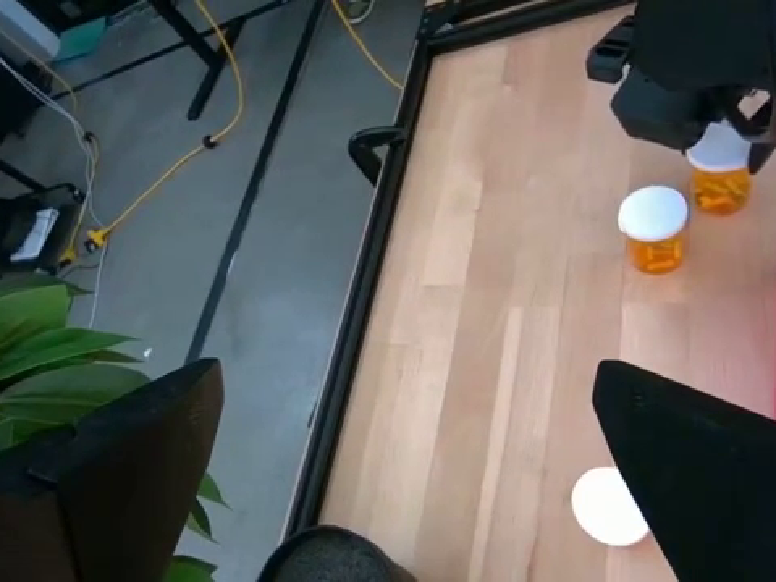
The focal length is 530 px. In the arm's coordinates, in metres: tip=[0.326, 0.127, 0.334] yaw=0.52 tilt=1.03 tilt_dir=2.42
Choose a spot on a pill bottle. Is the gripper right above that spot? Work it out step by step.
Pill bottle: at (653, 209)
Spot straight below the gripper: (598, 569)
Offset right in the picture: about 0.104 m
Offset up in the picture: about 0.226 m
Picture right, in the arm's axes = (cos(yaw), sin(yaw)) = (cos(0.52), sin(0.52)) = (0.868, 0.497)
Picture up, in the arm's axes = (-sin(yaw), cos(yaw)) = (-0.497, 0.868)
Move = offset right * picture right + offset up * picture up = 0.104 * (0.868, 0.497) + 0.226 * (-0.497, 0.868) = (-0.022, 0.248) m
Goal = tip + move = (0.326, 0.127) + (-0.022, 0.248) = (0.304, 0.375) m
Length of the move = sqrt((-0.022)^2 + 0.248^2) = 0.249 m
Lined up (within 0.02 m)? 0.249 >= 0.02, so no
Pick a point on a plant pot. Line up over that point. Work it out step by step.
Plant pot: at (327, 555)
Spot straight below the gripper: (598, 569)
Offset right in the picture: about -0.172 m
Offset up in the picture: about 0.011 m
Picture right, in the arm's axes = (cos(yaw), sin(yaw)) = (cos(0.52), sin(0.52)) = (0.868, 0.497)
Picture up, in the arm's axes = (-sin(yaw), cos(yaw)) = (-0.497, 0.868)
Move = offset right * picture right + offset up * picture up = -0.172 * (0.868, 0.497) + 0.011 * (-0.497, 0.868) = (-0.155, -0.076) m
Goal = tip + move = (0.326, 0.127) + (-0.155, -0.076) = (0.171, 0.051) m
Length of the move = sqrt((-0.155)^2 + (-0.076)^2) = 0.173 m
Already lined up (within 0.02 m)? 0.173 >= 0.02, so no
